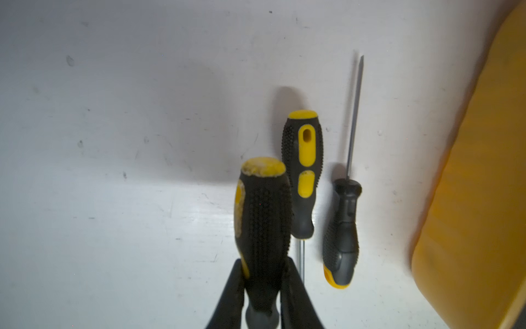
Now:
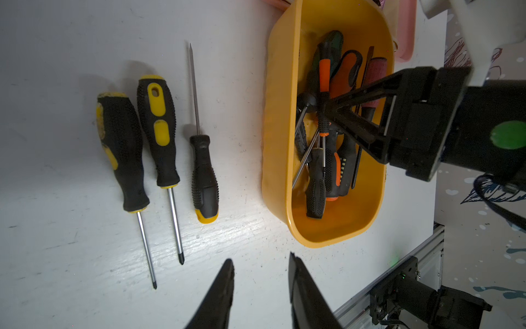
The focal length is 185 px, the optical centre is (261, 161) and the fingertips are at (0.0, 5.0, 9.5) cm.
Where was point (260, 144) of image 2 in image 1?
[426, 196]
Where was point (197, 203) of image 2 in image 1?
[331, 265]
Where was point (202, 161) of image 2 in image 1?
[346, 217]
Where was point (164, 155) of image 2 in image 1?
[303, 205]
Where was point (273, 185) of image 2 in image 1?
[444, 271]
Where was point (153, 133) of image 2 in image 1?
[297, 185]
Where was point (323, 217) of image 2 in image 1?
out of view
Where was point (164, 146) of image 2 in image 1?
[306, 197]
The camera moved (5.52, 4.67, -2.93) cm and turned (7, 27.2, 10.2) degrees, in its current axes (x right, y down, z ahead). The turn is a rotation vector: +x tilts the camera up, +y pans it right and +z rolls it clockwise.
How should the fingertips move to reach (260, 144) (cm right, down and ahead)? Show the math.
Same point in image 1: (426, 196)
Lens distortion: small
With the camera's turn undone = (426, 196) rotated by (-7, -27.2, -10.2) degrees = (315, 192)
Parallax in x = 315 - 260 = 55 px
Pixels from centre = 315 - 261 = 54 px
Depth = (focal length * move right - pixels from centre * move ahead) / parallax = (185 * 5.52 - 54 * (-2.93)) / 55 = (1021.2 - (-158.22)) / 55 = 1179.42 / 55 = 21.4 cm
Right of the camera ~ -0.1 cm
Down from the camera ~ -1.8 cm
Offset = (right, down, depth) - fingertips = (-0.1, -1.8, 21.4) - (0.0, 5.0, 9.5) = (-0.1, -6.8, 11.9) cm
Between the fingers? no
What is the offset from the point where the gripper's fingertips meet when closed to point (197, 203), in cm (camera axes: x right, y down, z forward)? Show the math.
Same point in image 1: (331, 265)
Lens distortion: small
With the camera's turn undone = (331, 265) rotated by (-7, -27.2, -10.2) degrees = (261, 280)
Parallax in y = 280 - 203 = 77 px
Pixels from centre = 280 - 161 = 119 px
Depth = (focal length * move down - pixels from centre * move ahead) / parallax = (185 * 4.67 - 119 * (-2.93)) / 77 = (863.95 - (-348.67)) / 77 = 1212.62 / 77 = 15.7 cm
Right of the camera ~ -5.4 cm
Down from the camera ~ 3.4 cm
Offset = (right, down, depth) - fingertips = (-5.4, 3.4, 15.7) - (0.0, 5.0, 9.5) = (-5.4, -1.6, 6.2) cm
Between the fingers? no
